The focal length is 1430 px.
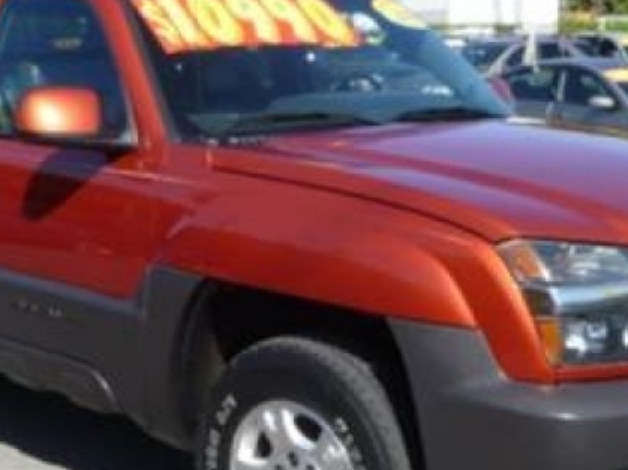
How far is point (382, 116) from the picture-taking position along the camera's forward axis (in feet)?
15.1

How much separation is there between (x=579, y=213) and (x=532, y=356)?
1.35ft

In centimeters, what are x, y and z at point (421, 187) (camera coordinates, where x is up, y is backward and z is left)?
(12, -368, -28)

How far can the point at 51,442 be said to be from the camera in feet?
18.4

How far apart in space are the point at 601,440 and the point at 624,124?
36.5 feet

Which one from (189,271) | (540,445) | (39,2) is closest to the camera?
(540,445)

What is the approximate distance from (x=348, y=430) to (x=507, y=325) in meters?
0.55

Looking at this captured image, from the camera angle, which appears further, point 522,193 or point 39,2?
point 39,2

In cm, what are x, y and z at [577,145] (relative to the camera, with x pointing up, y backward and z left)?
(27, -432, -79)

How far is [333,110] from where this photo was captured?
455 centimetres

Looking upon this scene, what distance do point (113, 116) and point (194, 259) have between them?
650mm

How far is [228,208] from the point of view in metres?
3.98

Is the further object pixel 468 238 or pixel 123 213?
pixel 123 213

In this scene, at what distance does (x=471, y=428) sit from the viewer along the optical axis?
11.3 feet

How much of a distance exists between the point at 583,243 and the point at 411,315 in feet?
1.48

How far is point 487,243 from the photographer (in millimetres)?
3457

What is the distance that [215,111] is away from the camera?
4389mm

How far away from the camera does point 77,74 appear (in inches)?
184

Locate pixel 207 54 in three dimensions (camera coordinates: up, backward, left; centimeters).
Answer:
(57, -454, 34)

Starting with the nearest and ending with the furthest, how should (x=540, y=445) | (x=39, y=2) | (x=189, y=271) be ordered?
(x=540, y=445) → (x=189, y=271) → (x=39, y=2)

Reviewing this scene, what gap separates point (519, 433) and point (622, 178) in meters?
0.88

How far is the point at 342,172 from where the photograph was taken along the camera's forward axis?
12.6 feet

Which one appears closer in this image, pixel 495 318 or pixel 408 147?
pixel 495 318
